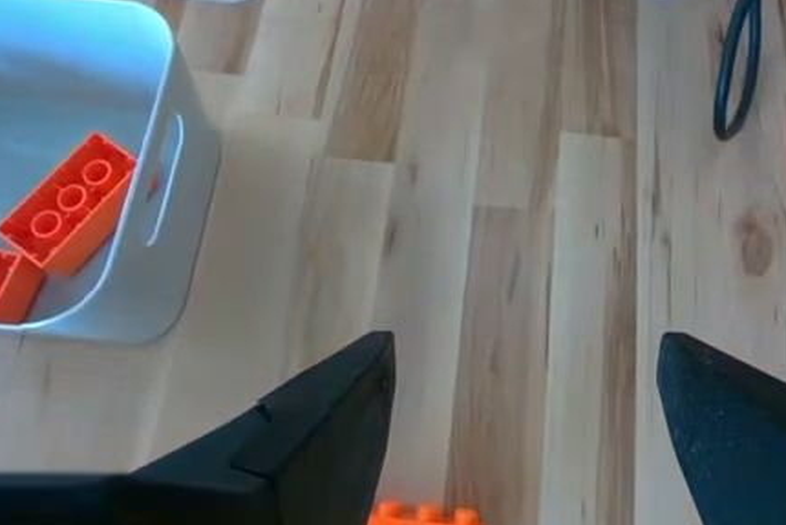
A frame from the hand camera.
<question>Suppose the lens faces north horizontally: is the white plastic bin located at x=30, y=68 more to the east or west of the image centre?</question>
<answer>West</answer>
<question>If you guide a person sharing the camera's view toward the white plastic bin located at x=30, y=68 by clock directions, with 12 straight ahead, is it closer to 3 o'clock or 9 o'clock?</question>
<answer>9 o'clock</answer>
